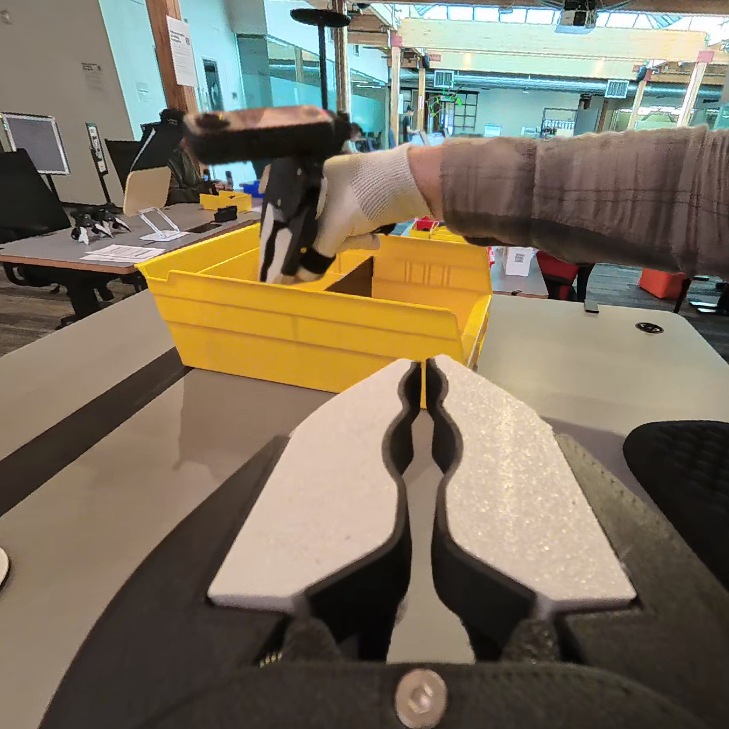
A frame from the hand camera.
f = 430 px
Prompt: distance camera the point at (452, 237)
Measure in cm.
Response: 206.4 cm

Prompt: What depth would a depth sensor at the camera report for the point at (370, 357), in cm?
Response: 37.2 cm

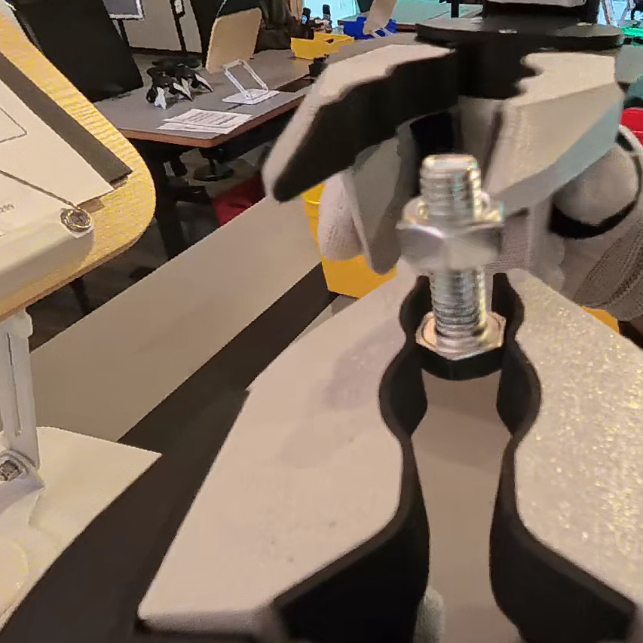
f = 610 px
Prompt: distance camera the point at (509, 16)
Measure in cm.
Response: 22.4 cm

Prompt: What depth would a depth sensor at the camera report for the point at (506, 566), in cm?
Response: 7.1 cm

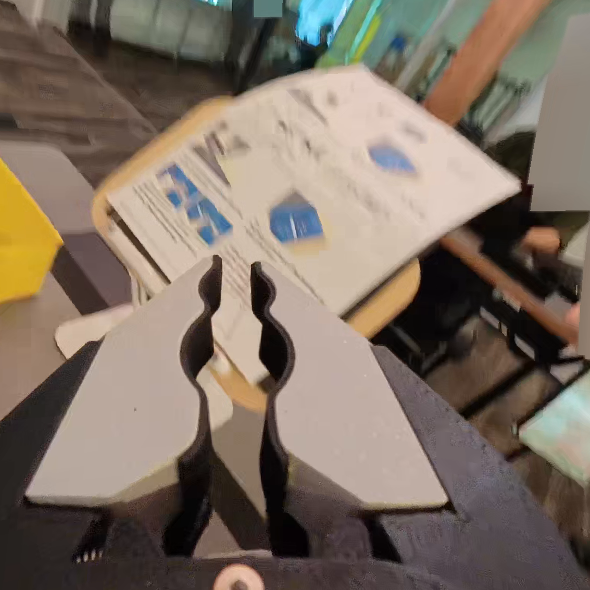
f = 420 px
Prompt: distance camera the point at (397, 502)
Measure in cm.
Response: 6.6 cm

Prompt: What depth would a depth sensor at the camera report for the point at (89, 522), in cm?
Response: 5.6 cm

